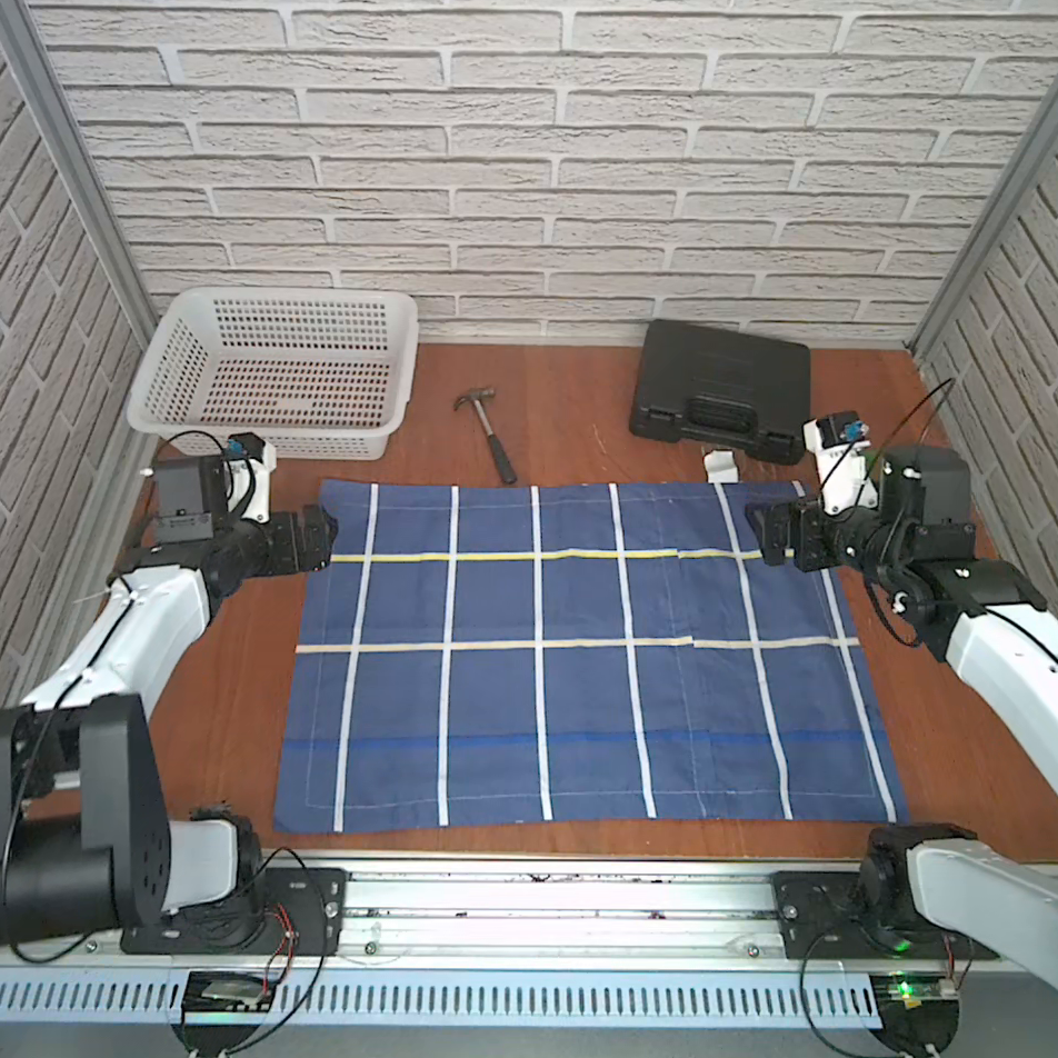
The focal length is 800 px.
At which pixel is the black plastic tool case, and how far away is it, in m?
(702, 387), 1.122 m
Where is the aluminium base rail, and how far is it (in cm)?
(579, 929), 75.3 cm
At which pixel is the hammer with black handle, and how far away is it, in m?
(478, 397), 1.150 m
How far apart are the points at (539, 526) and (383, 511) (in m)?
0.20
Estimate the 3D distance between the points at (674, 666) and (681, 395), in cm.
36.9
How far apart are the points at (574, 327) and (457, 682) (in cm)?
58.6
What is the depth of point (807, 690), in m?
0.90
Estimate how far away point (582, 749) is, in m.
0.86
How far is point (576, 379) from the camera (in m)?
1.19
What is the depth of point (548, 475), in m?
1.09
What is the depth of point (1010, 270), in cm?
106.8
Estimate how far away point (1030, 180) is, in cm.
100.8
